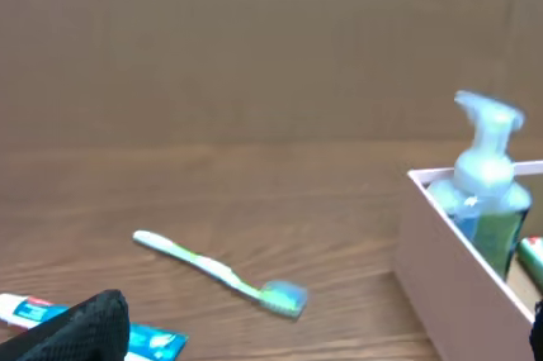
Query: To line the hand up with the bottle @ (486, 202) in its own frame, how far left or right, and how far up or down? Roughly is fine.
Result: 11 cm right, 8 cm down
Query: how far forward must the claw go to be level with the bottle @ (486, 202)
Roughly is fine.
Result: 19 cm
